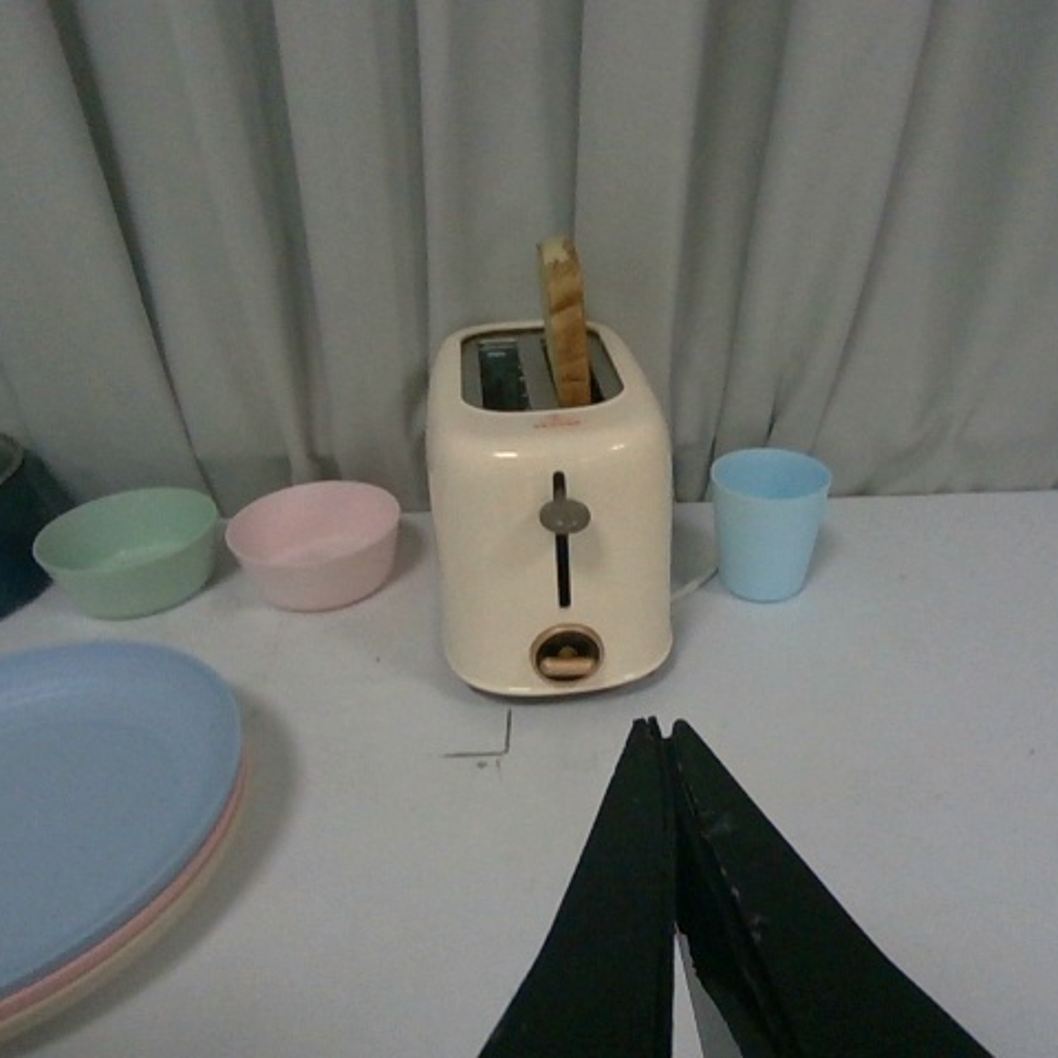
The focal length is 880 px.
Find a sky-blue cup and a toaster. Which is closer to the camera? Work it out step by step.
Sky-blue cup: at (770, 523), depth ≈ 52.4 cm
Toaster: at (554, 510), depth ≈ 41.1 cm
Comparison: 41.1 < 52.4
Closer to the camera: toaster
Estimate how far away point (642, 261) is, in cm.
55.2
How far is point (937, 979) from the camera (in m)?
0.336
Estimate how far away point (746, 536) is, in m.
0.531
